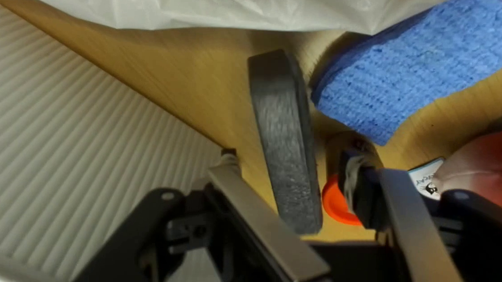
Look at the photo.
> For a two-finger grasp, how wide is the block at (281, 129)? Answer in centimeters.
It measures about 2.8 centimeters.
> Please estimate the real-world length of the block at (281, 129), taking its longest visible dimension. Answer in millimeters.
About 110 millimeters, I think.
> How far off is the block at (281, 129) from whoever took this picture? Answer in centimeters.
Its depth is about 16.9 centimeters.
